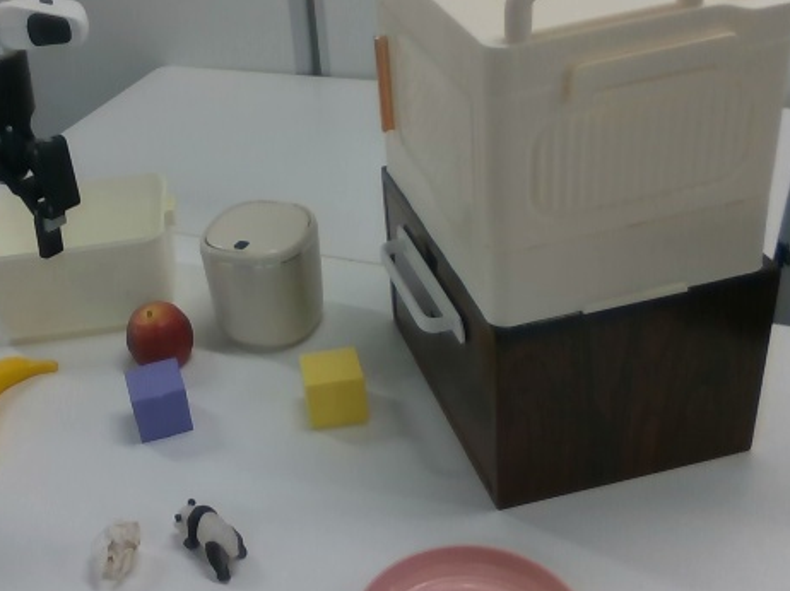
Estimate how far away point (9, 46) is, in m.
0.782
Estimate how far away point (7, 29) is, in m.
0.774
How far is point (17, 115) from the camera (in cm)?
81.4
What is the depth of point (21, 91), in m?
0.813
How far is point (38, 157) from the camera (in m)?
0.807
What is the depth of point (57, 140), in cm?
81.6
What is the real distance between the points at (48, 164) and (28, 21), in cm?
10.8
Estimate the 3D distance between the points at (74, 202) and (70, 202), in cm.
0.4
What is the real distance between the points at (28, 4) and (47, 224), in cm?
17.4
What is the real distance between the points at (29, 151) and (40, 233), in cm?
6.8
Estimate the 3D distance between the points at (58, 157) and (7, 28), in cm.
10.5
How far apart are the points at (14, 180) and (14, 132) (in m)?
0.038
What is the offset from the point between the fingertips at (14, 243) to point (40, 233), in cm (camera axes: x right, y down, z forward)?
3.2, -0.6, -4.4
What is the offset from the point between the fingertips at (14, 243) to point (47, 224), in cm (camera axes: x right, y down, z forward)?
3.8, -1.2, -4.7
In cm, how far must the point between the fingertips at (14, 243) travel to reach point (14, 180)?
8.0
